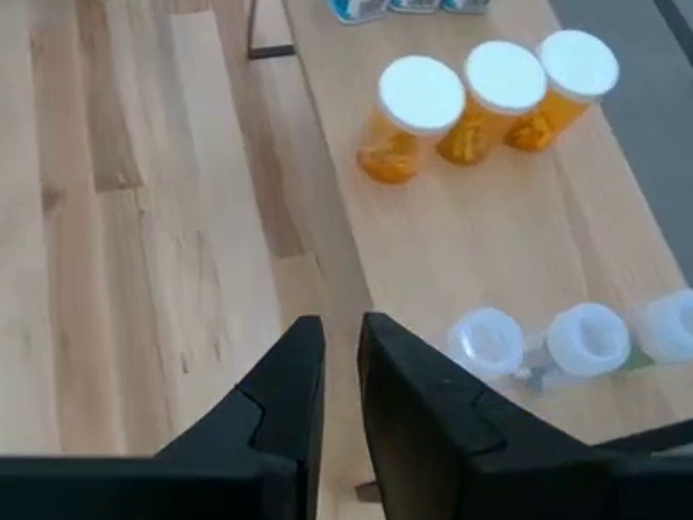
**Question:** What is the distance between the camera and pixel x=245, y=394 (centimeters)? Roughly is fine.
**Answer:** From where the picture was taken, pixel x=245, y=394 is about 7 centimeters away.

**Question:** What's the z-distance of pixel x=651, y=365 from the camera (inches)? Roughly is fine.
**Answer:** Along the camera's viewing axis, pixel x=651, y=365 is 14 inches out.

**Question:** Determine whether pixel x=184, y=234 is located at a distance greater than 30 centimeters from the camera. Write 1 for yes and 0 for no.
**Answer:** 1

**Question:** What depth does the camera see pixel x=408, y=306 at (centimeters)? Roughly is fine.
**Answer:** The camera is separated from pixel x=408, y=306 by 33 centimeters.

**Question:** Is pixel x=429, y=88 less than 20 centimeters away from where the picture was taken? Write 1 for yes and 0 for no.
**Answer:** 0

